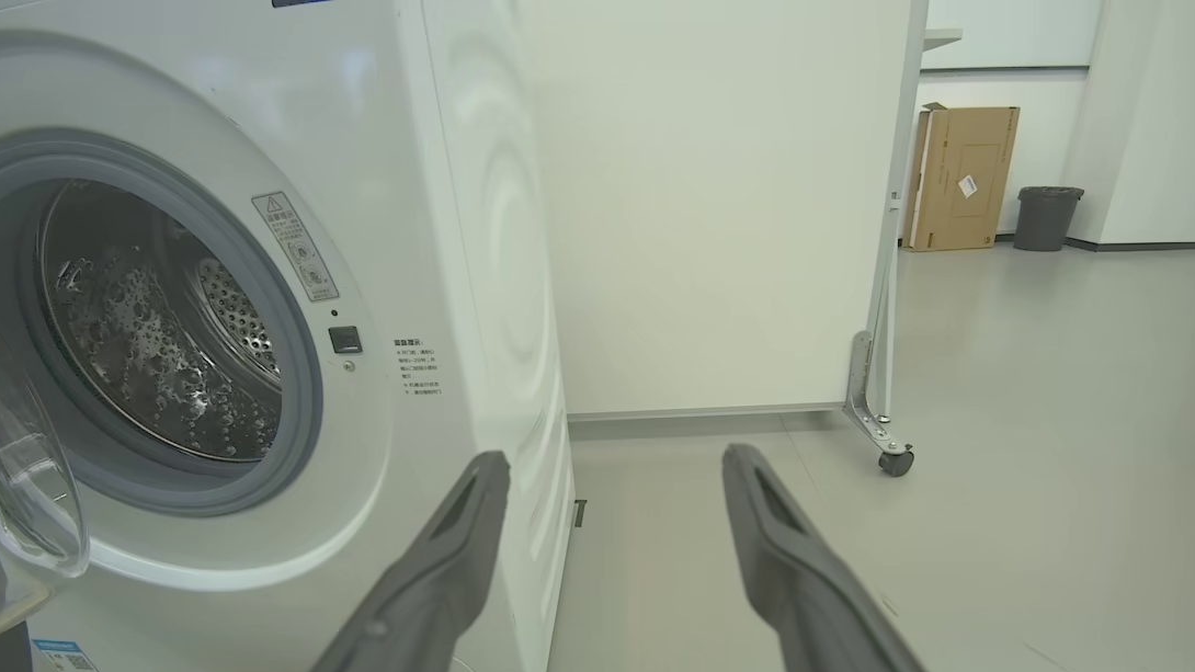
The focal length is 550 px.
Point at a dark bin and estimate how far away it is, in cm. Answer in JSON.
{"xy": [1046, 217], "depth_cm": 258.9}
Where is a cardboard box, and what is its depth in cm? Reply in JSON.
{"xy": [959, 174], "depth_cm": 248.7}
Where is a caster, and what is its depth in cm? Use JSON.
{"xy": [895, 459], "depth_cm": 97.5}
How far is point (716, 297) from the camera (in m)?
1.034
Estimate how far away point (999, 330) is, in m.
1.630
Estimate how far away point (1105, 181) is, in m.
2.526
